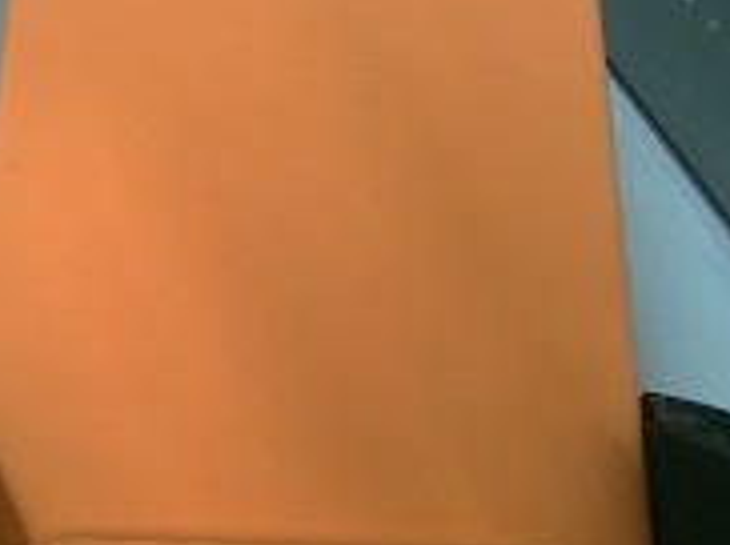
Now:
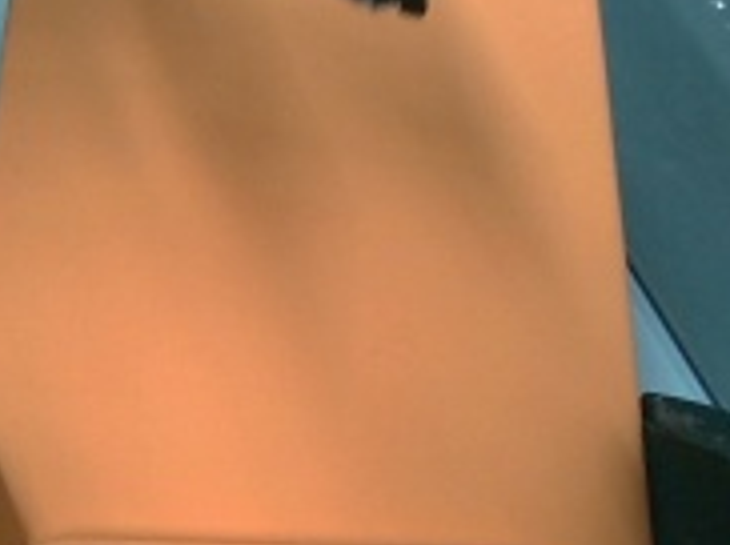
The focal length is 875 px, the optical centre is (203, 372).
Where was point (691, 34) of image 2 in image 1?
out of view
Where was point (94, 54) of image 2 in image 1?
out of view
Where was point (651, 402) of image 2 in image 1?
on the gripper
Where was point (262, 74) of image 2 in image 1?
out of view
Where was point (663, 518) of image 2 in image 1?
on the gripper
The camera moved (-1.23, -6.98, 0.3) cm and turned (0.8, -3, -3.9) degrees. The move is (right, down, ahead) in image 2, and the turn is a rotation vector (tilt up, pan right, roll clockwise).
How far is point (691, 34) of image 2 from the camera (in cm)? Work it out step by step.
Match in image 1: out of view, so can't triangulate
Depth ≈ 19.4 cm
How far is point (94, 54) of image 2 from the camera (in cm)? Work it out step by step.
Match in image 1: out of view, so can't triangulate
Depth ≈ 9.4 cm
